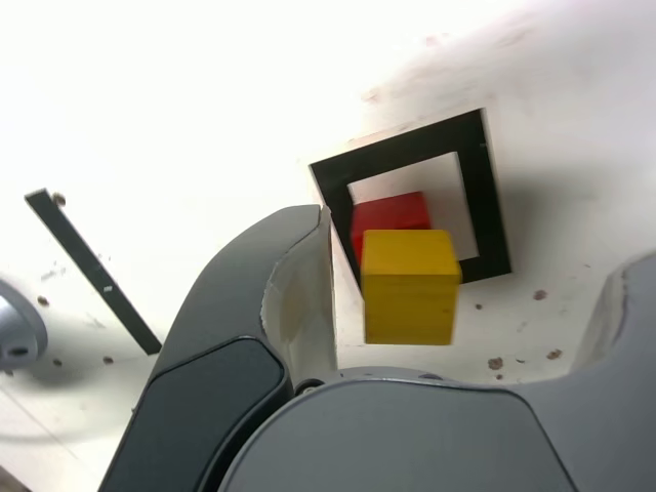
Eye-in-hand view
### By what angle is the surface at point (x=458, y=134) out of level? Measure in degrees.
0

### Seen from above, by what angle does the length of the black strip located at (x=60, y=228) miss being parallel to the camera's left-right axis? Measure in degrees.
68

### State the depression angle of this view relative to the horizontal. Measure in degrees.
59

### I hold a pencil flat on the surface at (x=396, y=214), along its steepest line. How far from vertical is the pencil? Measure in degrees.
1

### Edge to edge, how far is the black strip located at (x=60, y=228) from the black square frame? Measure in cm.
17.2

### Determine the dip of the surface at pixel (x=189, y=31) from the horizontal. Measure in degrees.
0

